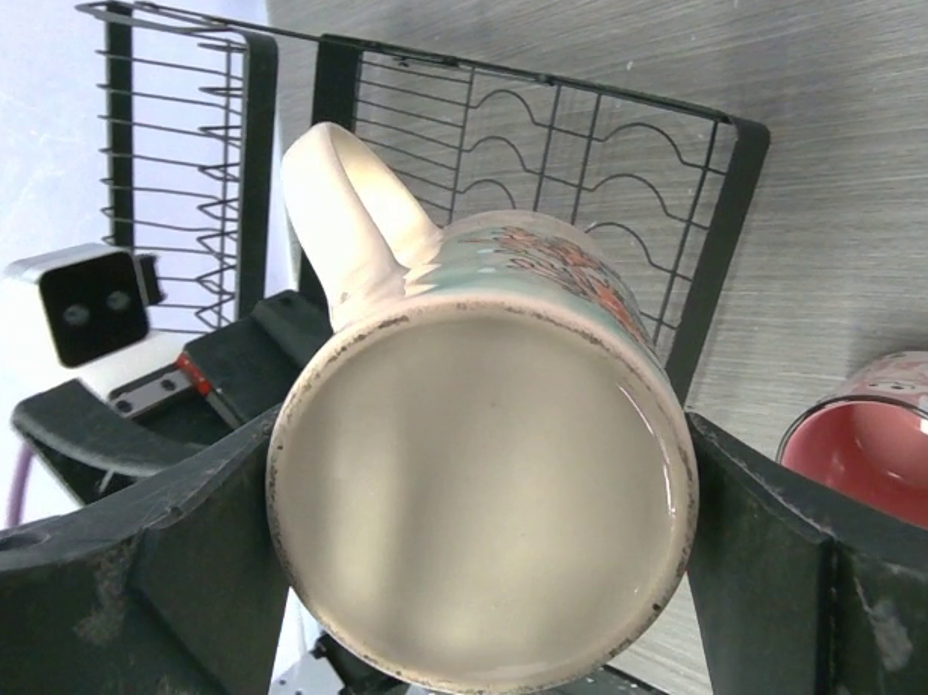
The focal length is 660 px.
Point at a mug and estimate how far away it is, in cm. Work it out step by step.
Position in the image: (483, 459)
Edge pixels: (284, 403), (686, 423)
Size in pixels = sqrt((686 - 284)^2 + (423 - 403)^2) = 402 px
Physical size ≈ 6.5 cm
Distance = focal length * physical size / size in pixels = 660 * 6.5 / 402 = 10.7 cm
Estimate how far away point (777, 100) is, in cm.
40.1
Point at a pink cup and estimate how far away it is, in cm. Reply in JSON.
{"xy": [903, 441], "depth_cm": 38.1}
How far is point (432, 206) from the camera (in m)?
0.590
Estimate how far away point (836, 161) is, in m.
0.385
